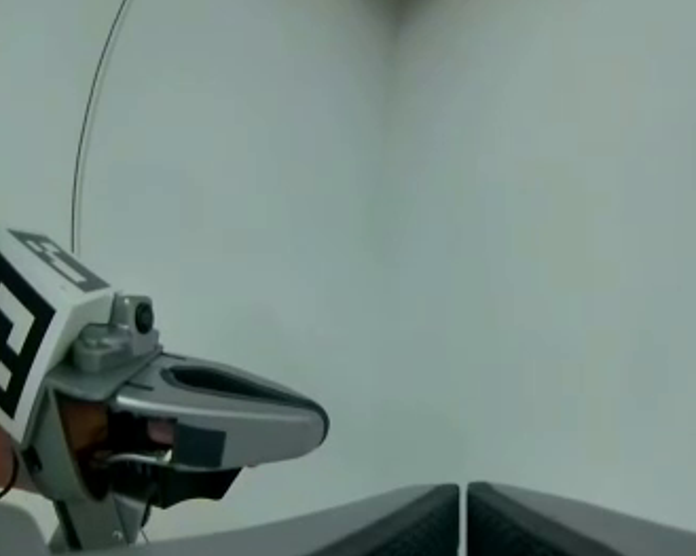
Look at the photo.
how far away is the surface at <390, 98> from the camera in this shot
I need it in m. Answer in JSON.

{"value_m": 1.142}

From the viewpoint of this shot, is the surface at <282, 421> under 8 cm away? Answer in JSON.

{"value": false}

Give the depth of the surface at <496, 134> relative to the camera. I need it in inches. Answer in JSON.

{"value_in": 28.5}

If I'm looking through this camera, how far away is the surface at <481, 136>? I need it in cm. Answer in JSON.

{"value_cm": 76.3}

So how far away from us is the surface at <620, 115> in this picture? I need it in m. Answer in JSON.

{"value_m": 0.465}

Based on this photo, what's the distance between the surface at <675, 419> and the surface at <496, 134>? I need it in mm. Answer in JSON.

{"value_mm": 756}

